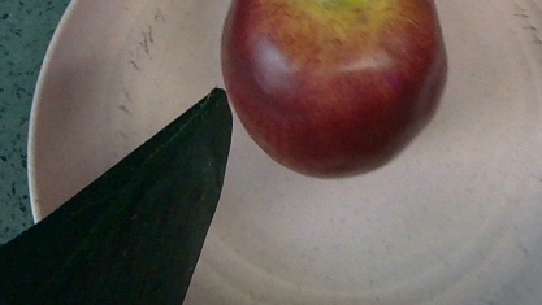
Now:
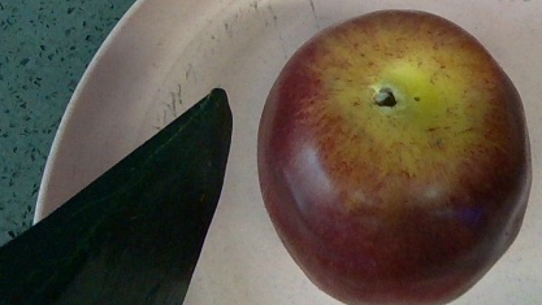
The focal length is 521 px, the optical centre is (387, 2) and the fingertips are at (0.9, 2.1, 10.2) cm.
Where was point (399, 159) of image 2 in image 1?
[332, 30]
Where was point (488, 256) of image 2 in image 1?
[410, 113]
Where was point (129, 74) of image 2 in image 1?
[104, 15]
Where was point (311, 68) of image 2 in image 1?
out of view
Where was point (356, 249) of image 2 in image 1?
[301, 102]
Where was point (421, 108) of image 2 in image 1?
out of view
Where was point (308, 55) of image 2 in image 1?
out of view
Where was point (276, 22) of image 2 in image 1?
out of view
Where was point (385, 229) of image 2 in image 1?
[323, 83]
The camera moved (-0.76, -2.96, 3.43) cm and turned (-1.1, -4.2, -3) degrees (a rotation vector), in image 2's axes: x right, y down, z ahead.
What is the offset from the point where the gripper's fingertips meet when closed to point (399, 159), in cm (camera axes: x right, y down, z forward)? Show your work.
In image 1: (332, 30)
Lens distortion: small
Corrected for the turn = (332, 30) rotated by (1.1, 4.2, 3) degrees = (369, 18)
Disparity in y = 18 − 159 = -141 px
Pixels from centre = 18 − 2 = 16 px
Depth = (focal length × move down − pixels from centre × move ahead) / disparity = (521 × (-2.96) − 16 × 3.43) / (-141) = (-1542.16 − 54.88) / (-141) = -1597.04 / (-141) = 11.3 cm
Right of the camera = (x − centre x) × depth / focal length = (399 − 387) × 11.3 / 521 = 0.3 cm
Down from the camera = (y − centre y) × depth / focal length = (159 − 2) × 11.3 / 521 = 3.4 cm
Offset = (right, down, depth) − fingertips = (0.3, 3.4, 11.3) − (0.9, 2.1, 10.2) = (-0.6, 1.3, 1.1) cm
Between the fingers? maybe
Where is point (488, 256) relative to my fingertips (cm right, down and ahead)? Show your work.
In image 1: (410, 113)
Lens distortion: small
Corrected for the turn = (410, 113) rotated by (1.1, 4.2, 3) degrees = (443, 105)
Disparity in y = 105 − 256 = -151 px
Pixels from centre = 105 − 2 = 103 px
Depth = (focal length × move down − pixels from centre × move ahead) / disparity = (521 × (-2.96) − 103 × 3.43) / (-151) = (-1542.16 − 353.29) / (-151) = -1895.45 / (-151) = 12.6 cm
Right of the camera = (x − centre x) × depth / focal length = (488 − 387) × 12.6 / 521 = 2.4 cm
Down from the camera = (y − centre y) × depth / focal length = (256 − 2) × 12.6 / 521 = 6.1 cm
Offset = (right, down, depth) − fingertips = (2.4, 6.1, 12.6) − (0.9, 2.1, 10.2) = (1.5, 4.0, 2.4) cm
Between the fingers? no
